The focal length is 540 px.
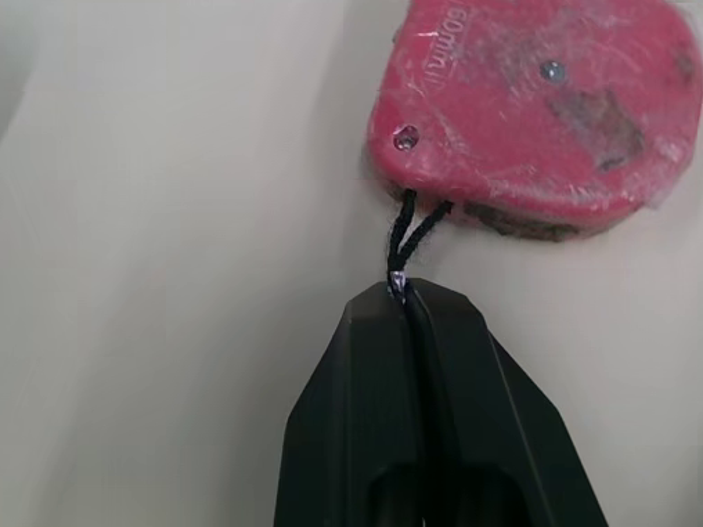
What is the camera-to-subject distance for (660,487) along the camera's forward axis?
3.70 inches

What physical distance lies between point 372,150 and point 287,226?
0.024 meters

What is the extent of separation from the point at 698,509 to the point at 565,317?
38 mm

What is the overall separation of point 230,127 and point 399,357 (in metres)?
0.070

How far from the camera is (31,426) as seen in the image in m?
0.099

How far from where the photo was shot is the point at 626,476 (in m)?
0.095

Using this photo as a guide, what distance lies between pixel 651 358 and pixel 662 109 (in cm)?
4.6

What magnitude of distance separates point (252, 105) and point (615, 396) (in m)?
0.093

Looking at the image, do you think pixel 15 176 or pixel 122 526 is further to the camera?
pixel 15 176

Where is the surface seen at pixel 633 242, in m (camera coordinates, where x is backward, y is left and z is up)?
(-0.106, -0.055, 0.004)

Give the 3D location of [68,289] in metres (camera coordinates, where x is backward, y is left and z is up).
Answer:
(-0.106, 0.056, -0.005)

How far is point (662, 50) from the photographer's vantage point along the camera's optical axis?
10.3 cm

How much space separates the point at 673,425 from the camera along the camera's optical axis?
97 millimetres

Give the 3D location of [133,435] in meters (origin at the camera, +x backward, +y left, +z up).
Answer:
(-0.098, 0.039, -0.031)

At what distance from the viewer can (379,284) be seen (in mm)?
96

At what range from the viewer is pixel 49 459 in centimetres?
9.7

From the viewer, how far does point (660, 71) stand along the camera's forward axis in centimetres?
10.2

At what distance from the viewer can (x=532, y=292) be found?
10.4 centimetres

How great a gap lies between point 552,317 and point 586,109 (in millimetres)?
39
